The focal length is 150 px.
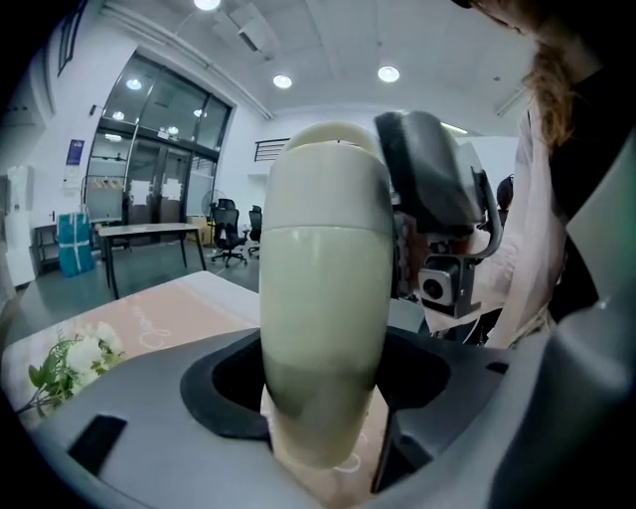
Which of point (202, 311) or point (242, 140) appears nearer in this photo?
point (202, 311)

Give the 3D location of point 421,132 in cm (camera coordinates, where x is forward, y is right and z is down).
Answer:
(13.9, 13.2, -15.6)

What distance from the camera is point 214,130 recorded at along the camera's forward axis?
10.636ft

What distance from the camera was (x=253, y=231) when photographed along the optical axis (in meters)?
3.21

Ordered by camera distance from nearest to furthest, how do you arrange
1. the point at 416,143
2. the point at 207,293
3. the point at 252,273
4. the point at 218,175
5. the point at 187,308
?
the point at 416,143 → the point at 187,308 → the point at 207,293 → the point at 252,273 → the point at 218,175

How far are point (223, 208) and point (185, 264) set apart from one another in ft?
3.63

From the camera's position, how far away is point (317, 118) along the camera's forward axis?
398.0 centimetres

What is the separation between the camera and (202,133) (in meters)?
2.92

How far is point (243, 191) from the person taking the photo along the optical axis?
4806 mm

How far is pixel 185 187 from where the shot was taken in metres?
3.03

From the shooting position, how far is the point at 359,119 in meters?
3.65

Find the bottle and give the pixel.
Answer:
(327, 299)

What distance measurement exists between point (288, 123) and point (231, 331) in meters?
6.26

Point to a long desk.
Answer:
[150,232]

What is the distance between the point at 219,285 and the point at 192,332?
21.0 centimetres

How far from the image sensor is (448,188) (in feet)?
0.46

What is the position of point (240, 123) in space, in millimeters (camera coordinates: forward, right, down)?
(3711, -2584, -4313)

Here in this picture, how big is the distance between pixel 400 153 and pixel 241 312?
0.44m
